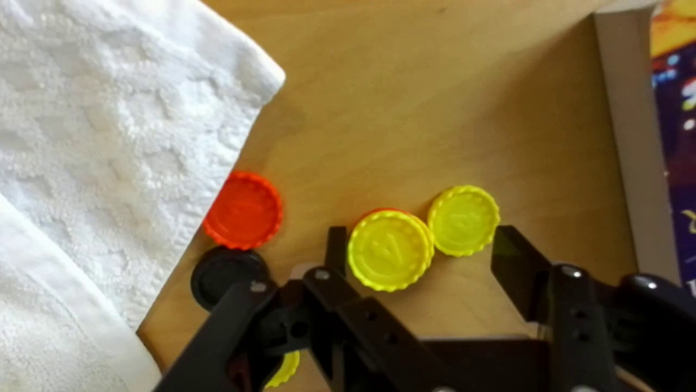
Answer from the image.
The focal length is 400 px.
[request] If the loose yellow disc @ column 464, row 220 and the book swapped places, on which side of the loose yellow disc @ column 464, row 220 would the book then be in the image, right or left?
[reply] Left
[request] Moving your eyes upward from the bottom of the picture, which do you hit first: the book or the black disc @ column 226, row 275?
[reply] The black disc
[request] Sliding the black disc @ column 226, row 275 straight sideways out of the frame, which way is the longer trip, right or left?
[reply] Right
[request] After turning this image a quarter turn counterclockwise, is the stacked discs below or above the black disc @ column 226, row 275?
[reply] Above
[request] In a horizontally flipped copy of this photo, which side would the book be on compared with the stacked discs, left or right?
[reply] Left
